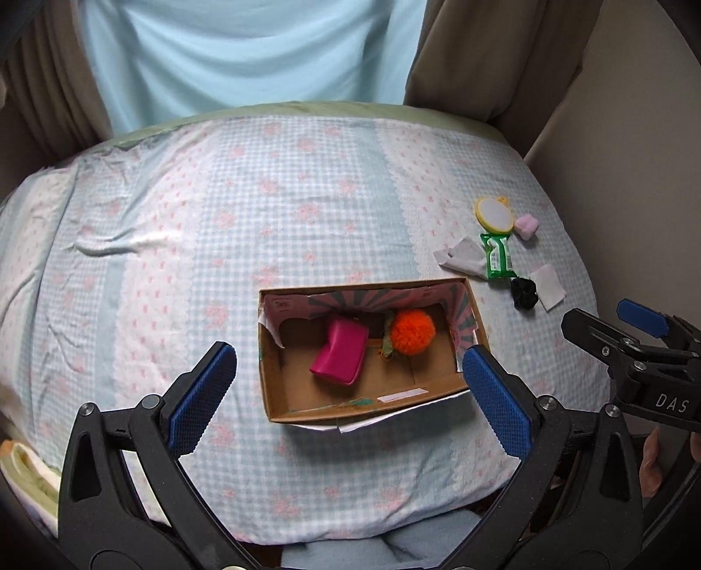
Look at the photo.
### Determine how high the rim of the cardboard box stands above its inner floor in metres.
0.099 metres

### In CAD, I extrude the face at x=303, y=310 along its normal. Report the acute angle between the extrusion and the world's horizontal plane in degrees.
9 deg

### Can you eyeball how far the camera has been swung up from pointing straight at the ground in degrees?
23 deg

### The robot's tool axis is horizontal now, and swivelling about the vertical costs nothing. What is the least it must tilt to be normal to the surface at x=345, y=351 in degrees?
73 deg

